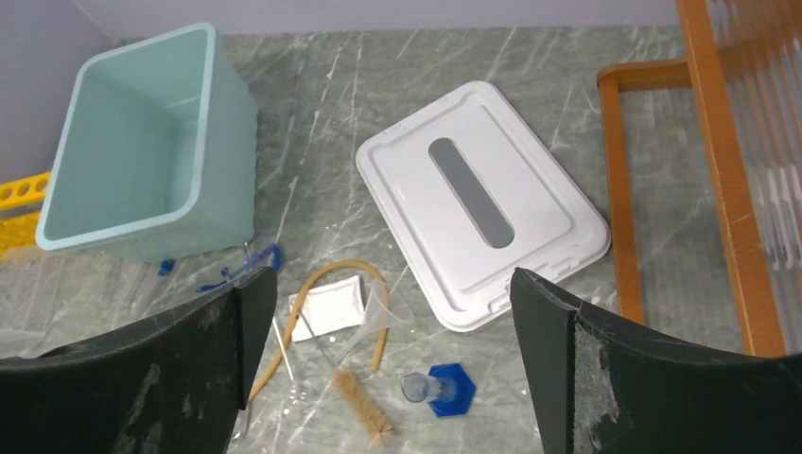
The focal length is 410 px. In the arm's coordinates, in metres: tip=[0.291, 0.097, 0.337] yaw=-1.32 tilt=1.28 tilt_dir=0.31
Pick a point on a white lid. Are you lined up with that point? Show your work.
White lid: pixel (488, 212)
Spot straight below the gripper: (470, 359)
Offset right in the picture ≈ 0.032 m
Offset up in the picture ≈ 0.163 m
Picture right, in the arm's axes = (cos(yaw), sin(yaw)) = (cos(-1.32), sin(-1.32)) = (0.248, -0.969)
Picture up, in the arm's axes = (-sin(yaw), cos(yaw)) = (0.969, 0.248)
Move = offset right * picture right + offset up * picture up = 0.032 * (0.248, -0.969) + 0.163 * (0.969, 0.248) = (0.166, 0.009) m
Goal = tip + move = (0.291, 0.097) + (0.166, 0.009) = (0.457, 0.106) m
Length of the move = sqrt(0.166^2 + 0.009^2) = 0.166 m
Lined up (within 0.02 m)? 0.166 >= 0.02, so no
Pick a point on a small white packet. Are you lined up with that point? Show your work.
Small white packet: pixel (332, 309)
Spot straight below the gripper: (470, 359)
Offset right in the picture ≈ -0.163 m
Offset up in the picture ≈ 0.060 m
Picture right, in the arm's axes = (cos(yaw), sin(yaw)) = (cos(-1.32), sin(-1.32)) = (0.248, -0.969)
Picture up, in the arm's axes = (-sin(yaw), cos(yaw)) = (0.969, 0.248)
Move = offset right * picture right + offset up * picture up = -0.163 * (0.248, -0.969) + 0.060 * (0.969, 0.248) = (0.018, 0.173) m
Goal = tip + move = (0.291, 0.097) + (0.018, 0.173) = (0.309, 0.270) m
Length of the move = sqrt(0.018^2 + 0.173^2) = 0.174 m
Lined up (within 0.02 m)? 0.174 >= 0.02, so no
